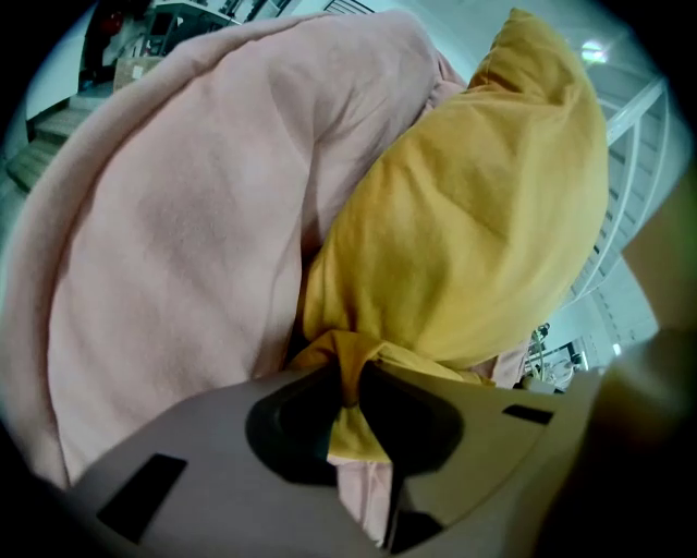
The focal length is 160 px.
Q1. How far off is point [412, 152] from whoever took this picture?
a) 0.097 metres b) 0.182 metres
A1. a) 0.097 metres

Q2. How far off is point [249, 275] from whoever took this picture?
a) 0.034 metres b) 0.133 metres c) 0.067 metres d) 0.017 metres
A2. c) 0.067 metres

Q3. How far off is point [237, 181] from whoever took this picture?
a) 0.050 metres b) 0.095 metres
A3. a) 0.050 metres

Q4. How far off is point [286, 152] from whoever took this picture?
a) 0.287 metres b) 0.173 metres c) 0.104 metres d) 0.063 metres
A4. d) 0.063 metres

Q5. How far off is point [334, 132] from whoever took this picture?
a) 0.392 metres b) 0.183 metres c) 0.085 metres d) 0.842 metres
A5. c) 0.085 metres

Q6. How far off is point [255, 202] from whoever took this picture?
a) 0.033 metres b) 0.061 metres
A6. b) 0.061 metres

